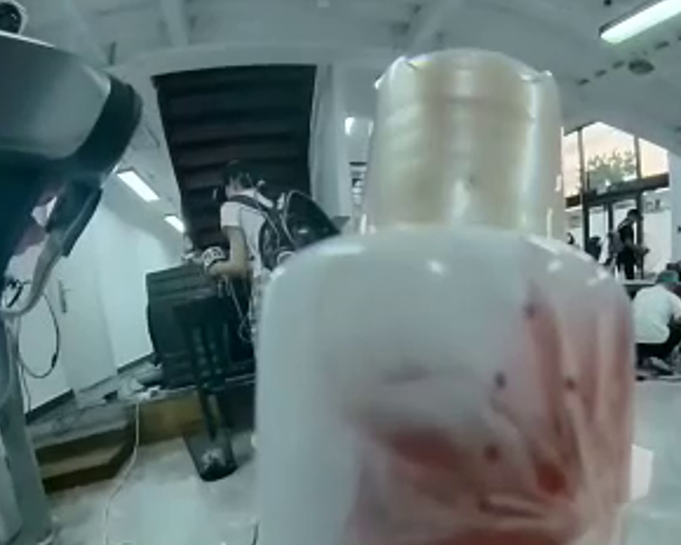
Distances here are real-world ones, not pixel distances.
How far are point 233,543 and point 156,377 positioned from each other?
2121mm

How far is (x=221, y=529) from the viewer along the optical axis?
1094 mm

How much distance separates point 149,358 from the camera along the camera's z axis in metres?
5.565

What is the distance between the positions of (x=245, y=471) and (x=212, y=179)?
121.30 inches

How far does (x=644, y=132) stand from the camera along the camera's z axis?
3.880 metres

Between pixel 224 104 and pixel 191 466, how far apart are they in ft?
9.784

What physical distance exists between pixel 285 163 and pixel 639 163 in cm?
618.0

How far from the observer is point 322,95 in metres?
3.394

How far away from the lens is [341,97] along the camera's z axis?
10.098 ft

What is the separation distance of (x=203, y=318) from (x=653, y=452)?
2475 mm

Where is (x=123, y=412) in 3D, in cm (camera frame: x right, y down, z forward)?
(-156.7, 84.2, 233.4)

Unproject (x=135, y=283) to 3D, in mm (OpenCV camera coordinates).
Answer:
(-3086, 9, 5482)

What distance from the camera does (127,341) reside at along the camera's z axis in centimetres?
502.1

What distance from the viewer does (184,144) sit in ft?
11.701

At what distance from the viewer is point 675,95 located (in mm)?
3000

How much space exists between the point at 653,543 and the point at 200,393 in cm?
217.9

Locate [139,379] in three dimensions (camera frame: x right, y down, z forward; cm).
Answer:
(-169.9, 76.3, 286.9)

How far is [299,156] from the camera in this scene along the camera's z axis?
13.058ft
